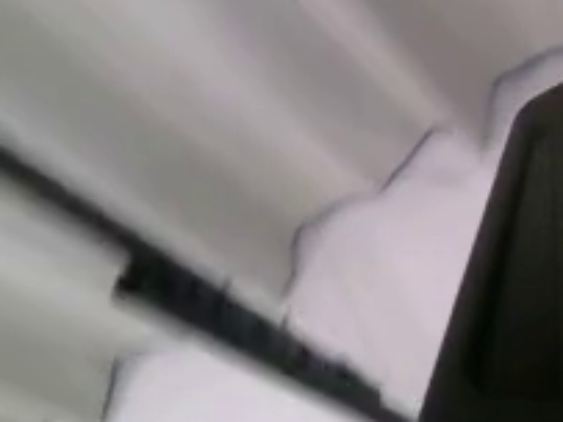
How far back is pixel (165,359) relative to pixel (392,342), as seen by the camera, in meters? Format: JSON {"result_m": 0.28}
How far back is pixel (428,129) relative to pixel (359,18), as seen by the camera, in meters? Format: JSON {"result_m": 0.25}
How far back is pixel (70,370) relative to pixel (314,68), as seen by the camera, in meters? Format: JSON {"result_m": 0.28}
